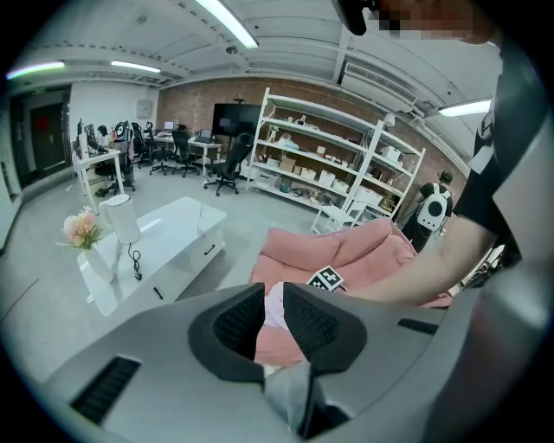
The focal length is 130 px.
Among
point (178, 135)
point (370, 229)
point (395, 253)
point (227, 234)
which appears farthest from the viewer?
point (178, 135)

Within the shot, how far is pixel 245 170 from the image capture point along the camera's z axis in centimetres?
333.7

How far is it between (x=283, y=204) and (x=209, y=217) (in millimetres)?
1841

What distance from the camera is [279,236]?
2.361 feet

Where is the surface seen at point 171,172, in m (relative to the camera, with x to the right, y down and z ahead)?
(-2.695, -1.197, 2.786)

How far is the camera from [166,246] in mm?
642

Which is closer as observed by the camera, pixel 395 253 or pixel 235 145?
pixel 395 253

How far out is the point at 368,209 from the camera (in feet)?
8.07

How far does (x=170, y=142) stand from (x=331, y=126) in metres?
4.43

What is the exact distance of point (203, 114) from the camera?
2.94 metres

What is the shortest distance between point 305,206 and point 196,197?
2.18 meters

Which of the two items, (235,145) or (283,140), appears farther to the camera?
(283,140)

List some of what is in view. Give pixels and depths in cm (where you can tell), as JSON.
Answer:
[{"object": "cloth", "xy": [274, 307]}, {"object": "white low table", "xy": [164, 242], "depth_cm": 65.8}]

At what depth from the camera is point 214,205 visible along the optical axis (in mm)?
2023

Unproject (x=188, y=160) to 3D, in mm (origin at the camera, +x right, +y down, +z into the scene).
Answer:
(-2060, -1374, 2616)

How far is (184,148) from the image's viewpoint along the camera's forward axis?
7.756 ft

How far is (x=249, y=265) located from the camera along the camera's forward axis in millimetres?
1273

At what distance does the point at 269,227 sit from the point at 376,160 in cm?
265.2
